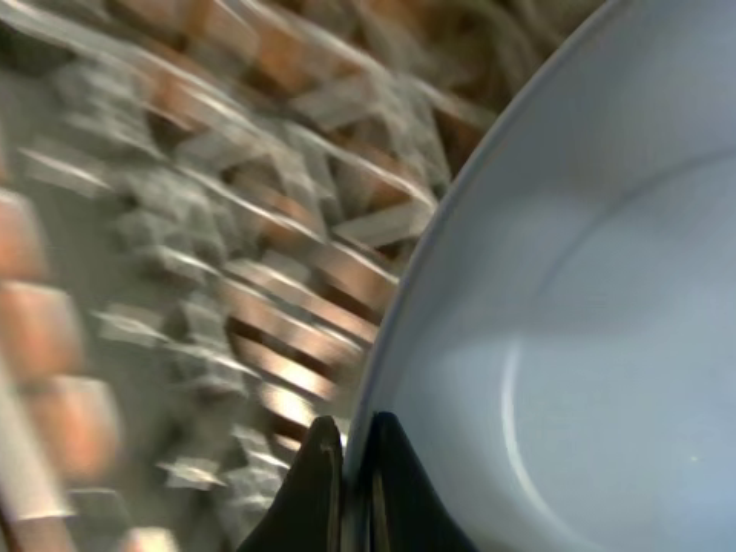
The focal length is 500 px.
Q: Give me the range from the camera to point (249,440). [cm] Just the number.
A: 24.7
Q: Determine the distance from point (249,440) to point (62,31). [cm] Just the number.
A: 20.8
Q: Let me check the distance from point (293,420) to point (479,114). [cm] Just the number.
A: 17.0
